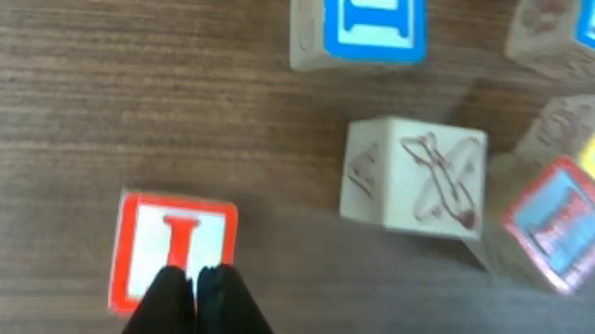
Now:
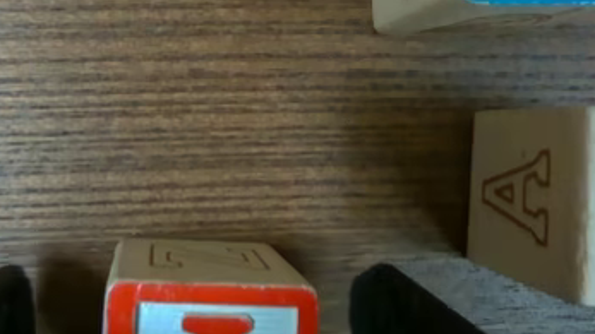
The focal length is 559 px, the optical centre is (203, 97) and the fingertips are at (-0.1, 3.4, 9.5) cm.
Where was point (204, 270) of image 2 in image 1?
[175, 195]
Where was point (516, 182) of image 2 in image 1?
[362, 162]
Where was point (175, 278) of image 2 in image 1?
[159, 195]
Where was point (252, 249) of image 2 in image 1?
[205, 195]
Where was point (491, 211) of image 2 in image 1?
[350, 181]
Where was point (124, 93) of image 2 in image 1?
[131, 96]
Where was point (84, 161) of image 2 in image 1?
[104, 136]
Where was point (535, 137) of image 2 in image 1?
[371, 136]
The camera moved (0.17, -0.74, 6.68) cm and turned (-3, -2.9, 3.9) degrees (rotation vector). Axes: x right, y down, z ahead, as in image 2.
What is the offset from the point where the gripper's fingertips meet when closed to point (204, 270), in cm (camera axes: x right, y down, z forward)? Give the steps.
In image 1: (175, 195)
Lens distortion: small
Corrected for the turn = (175, 195) rotated by (3, 2.9, -3.9) degrees = (209, 166)
Shift in y = 166 − 270 = -104 px
Pixels from centre = 166 − 97 = 69 px
Depth = (focal length × move down − pixels from centre × move ahead) ÷ shift = (559 × (-0.74) − 69 × 6.68) ÷ (-104) = (-413.66 − 460.92) ÷ (-104) = -874.58 ÷ (-104) = 8.4 cm
Right of the camera = (x − centre x) × depth ÷ focal length = (204 − 203) × 8.4 ÷ 559 = 0.0 cm
Down from the camera = (y − centre y) × depth ÷ focal length = (270 − 97) × 8.4 ÷ 559 = 2.6 cm
From the fingertips = (right, down, depth) − fingertips = (0.0, 2.6, 8.4) − (-0.1, 3.4, 9.5) = (0.1, -0.8, -1.1) cm
Would the fingertips close on that exact spot? maybe
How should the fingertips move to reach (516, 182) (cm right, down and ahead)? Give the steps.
In image 1: (362, 162)
Lens distortion: small
Corrected for the turn = (362, 162) rotated by (3, 2.9, -3.9) degrees = (395, 121)
Shift in x = 395 − 516 = -121 px
Pixels from centre = 395 − 203 = 192 px
Depth = (focal length × move right − pixels from centre × move ahead) ÷ shift = (559 × 0.17 − 192 × 6.68) ÷ (-121) = (95.03 − 1282.56) ÷ (-121) = -1187.53 ÷ (-121) = 9.8 cm
Right of the camera = (x − centre x) × depth ÷ focal length = (516 − 203) × 9.8 ÷ 559 = 5.5 cm
Down from the camera = (y − centre y) × depth ÷ focal length = (182 − 97) × 9.8 ÷ 559 = 1.5 cm
From the fingertips = (right, down, depth) − fingertips = (5.5, 1.5, 9.8) − (-0.1, 3.4, 9.5) = (5.6, -1.9, 0.3) cm
Would the fingertips close on that exact spot? no
